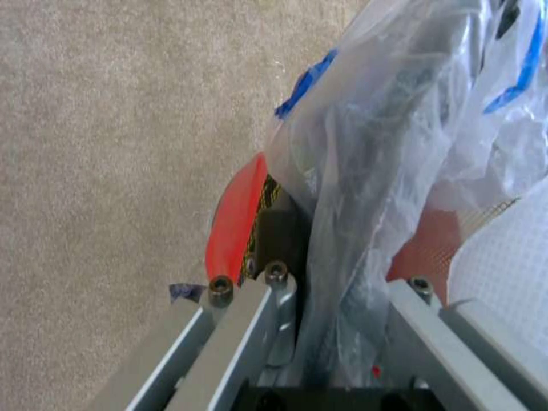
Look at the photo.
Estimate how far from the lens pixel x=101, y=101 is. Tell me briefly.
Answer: Maybe 407 millimetres.
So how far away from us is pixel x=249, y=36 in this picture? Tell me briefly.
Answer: Depth: 537 millimetres.
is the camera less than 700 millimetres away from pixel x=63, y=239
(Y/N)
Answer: Y
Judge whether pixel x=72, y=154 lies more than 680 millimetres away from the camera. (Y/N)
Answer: N
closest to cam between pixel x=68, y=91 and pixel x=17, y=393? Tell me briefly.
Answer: Should be pixel x=17, y=393.
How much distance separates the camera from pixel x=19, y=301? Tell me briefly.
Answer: I'd estimate 340 millimetres.
